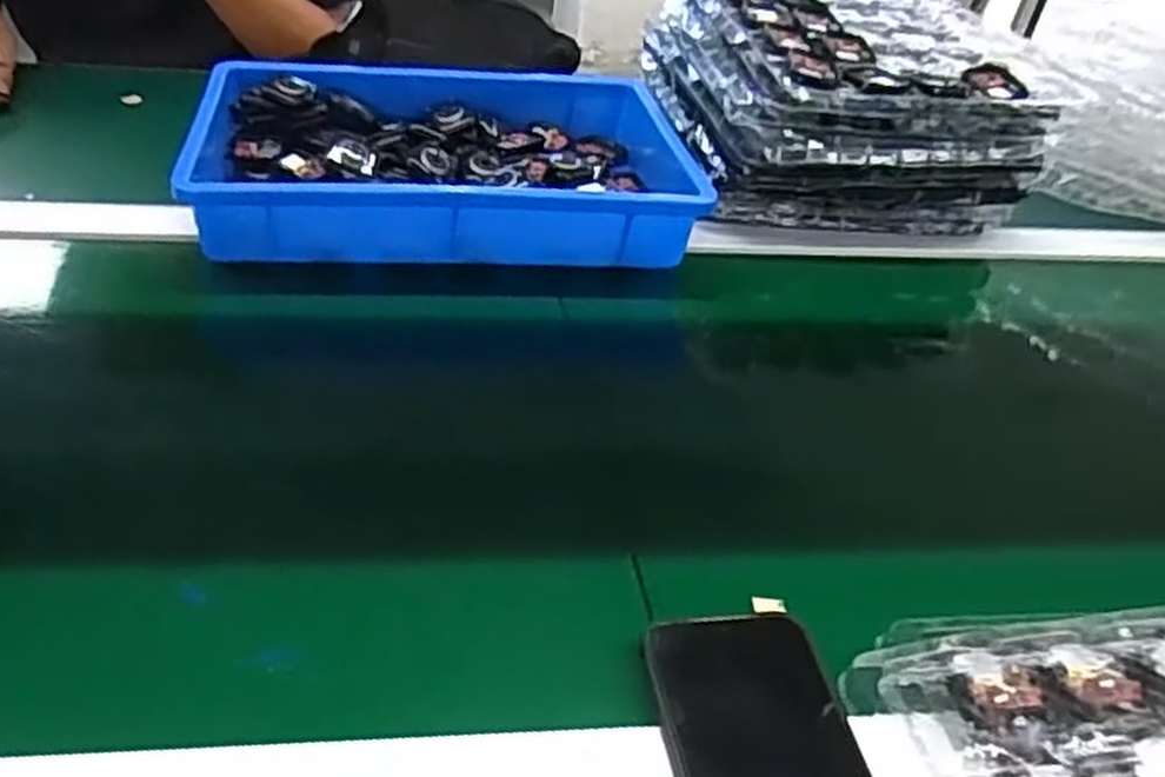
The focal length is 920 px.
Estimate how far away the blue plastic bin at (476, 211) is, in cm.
73.0
